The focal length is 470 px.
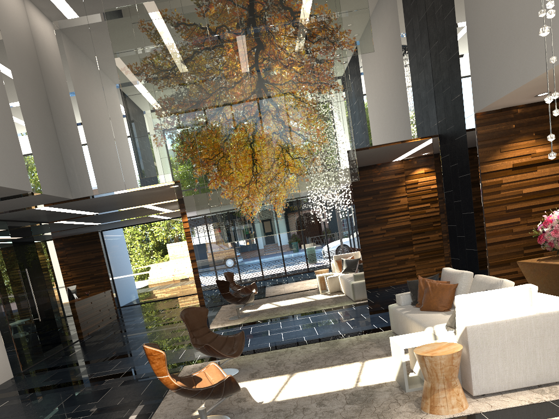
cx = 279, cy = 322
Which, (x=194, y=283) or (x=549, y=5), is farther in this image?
(x=194, y=283)

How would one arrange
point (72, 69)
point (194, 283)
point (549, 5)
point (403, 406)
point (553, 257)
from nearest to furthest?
point (549, 5) → point (403, 406) → point (553, 257) → point (72, 69) → point (194, 283)

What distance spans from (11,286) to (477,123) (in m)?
8.31

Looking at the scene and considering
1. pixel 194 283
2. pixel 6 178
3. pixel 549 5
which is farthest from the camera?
pixel 194 283

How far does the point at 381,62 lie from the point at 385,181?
3.41 meters

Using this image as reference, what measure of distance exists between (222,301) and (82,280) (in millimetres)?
10549

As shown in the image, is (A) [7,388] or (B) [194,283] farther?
(B) [194,283]

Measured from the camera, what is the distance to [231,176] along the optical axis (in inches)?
272

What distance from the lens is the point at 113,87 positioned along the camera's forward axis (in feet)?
24.6

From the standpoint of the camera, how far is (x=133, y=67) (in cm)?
661

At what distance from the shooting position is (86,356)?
29.7 ft

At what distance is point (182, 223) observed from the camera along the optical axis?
16.8m

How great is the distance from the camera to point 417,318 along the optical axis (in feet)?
18.2

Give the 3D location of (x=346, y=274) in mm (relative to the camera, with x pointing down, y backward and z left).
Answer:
(-828, -8141, -1166)

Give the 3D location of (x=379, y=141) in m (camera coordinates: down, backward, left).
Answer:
(-2.99, -7.75, -1.65)

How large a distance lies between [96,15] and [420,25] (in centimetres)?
506

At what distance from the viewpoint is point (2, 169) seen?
5.80m

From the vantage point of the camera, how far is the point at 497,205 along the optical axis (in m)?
6.64

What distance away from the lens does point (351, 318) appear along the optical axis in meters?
8.29

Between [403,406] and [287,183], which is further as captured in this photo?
[287,183]

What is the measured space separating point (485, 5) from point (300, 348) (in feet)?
15.9

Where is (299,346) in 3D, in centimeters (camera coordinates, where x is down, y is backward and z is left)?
(36, -691, -29)

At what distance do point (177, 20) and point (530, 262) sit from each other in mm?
5808
